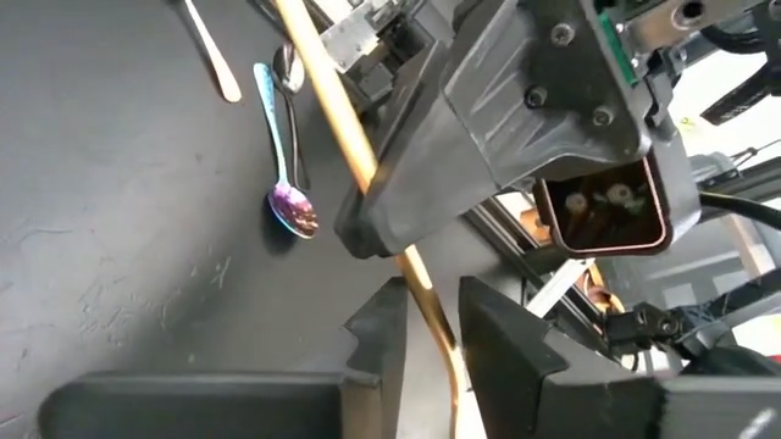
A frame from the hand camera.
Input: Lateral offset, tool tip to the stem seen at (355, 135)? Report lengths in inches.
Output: Left: 0.8 inches.
